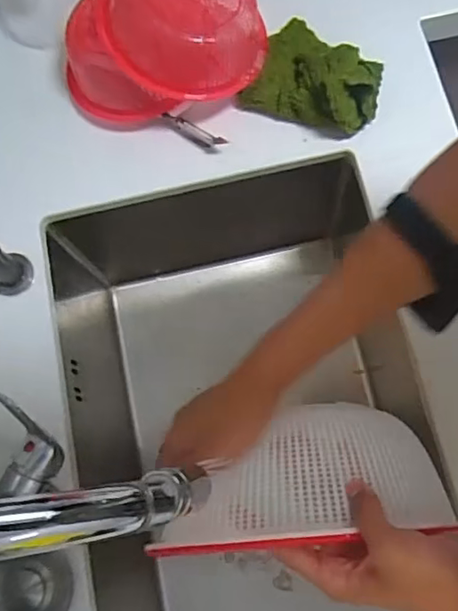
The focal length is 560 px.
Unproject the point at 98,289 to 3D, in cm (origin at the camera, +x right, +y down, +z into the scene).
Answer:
(-18.5, -2.2, 81.5)

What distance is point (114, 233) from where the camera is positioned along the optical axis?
0.81 m

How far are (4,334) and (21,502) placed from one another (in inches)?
16.17

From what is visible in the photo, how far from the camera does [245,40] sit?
581mm

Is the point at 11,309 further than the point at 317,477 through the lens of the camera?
Yes

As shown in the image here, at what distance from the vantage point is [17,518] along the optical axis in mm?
225

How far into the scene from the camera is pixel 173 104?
60.9 cm

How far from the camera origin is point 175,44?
548 mm

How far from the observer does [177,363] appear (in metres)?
0.89

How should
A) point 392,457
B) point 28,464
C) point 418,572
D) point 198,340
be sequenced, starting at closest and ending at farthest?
point 418,572 < point 392,457 < point 28,464 < point 198,340

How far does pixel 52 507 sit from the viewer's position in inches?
9.18

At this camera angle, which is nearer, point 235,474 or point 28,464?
point 235,474

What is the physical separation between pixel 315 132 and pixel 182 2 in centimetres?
18.5

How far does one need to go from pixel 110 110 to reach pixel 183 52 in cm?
12.0

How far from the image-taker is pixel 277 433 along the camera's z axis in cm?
40.9

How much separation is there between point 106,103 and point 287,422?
1.348 ft

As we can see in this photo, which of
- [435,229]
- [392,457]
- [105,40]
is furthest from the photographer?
[105,40]

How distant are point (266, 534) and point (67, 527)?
0.539 ft

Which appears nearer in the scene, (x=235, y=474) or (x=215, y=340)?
(x=235, y=474)

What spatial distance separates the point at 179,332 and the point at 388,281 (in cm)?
55.3

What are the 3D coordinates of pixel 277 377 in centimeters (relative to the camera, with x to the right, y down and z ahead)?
(3.6, 5.3, 40.7)

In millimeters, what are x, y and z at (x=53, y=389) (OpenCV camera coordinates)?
(-179, 87, 589)

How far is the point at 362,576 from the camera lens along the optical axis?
339 mm
